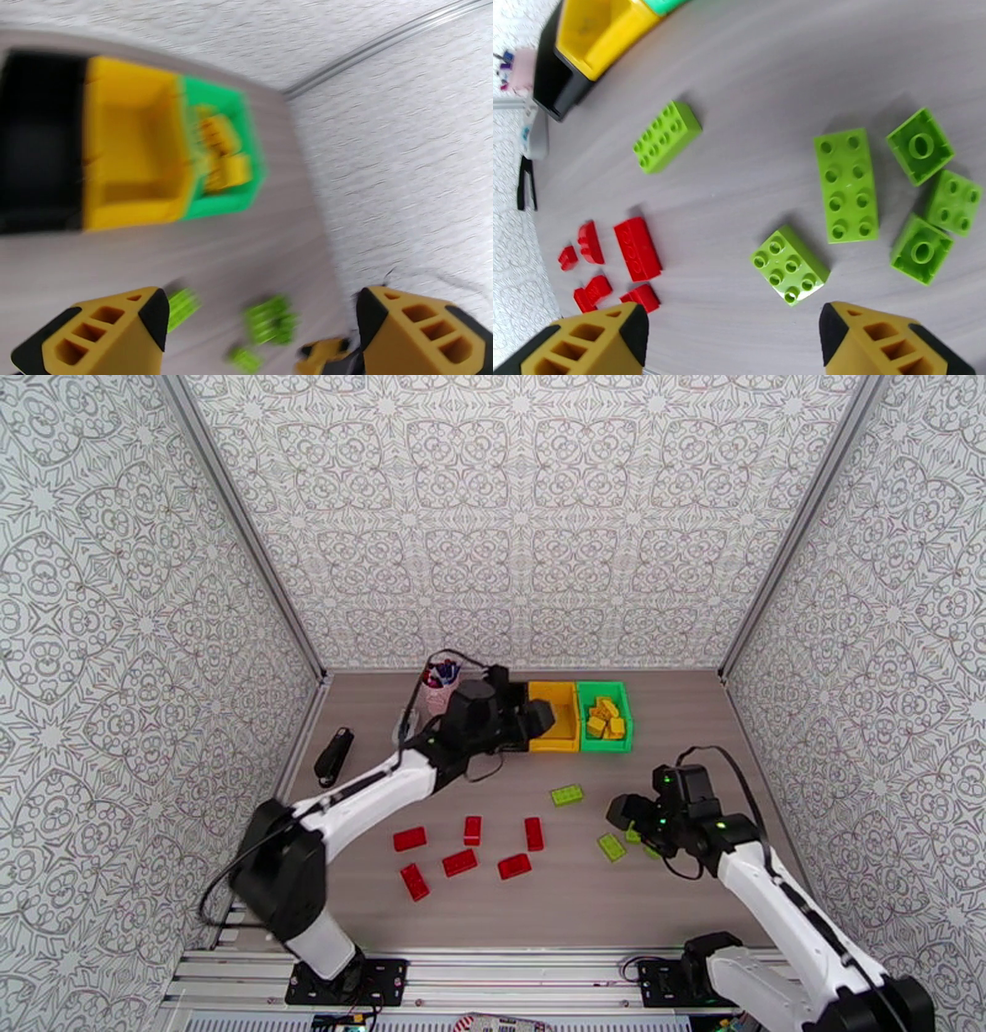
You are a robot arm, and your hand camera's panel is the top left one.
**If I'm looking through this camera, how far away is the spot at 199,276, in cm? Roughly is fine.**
34 centimeters.

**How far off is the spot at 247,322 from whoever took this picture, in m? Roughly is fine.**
0.37 meters.

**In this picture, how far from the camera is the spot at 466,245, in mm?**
450 millimeters.

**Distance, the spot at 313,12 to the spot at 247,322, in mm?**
583 millimeters.

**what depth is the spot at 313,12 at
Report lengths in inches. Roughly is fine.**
17 inches.

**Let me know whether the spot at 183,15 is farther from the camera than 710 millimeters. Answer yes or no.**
No.

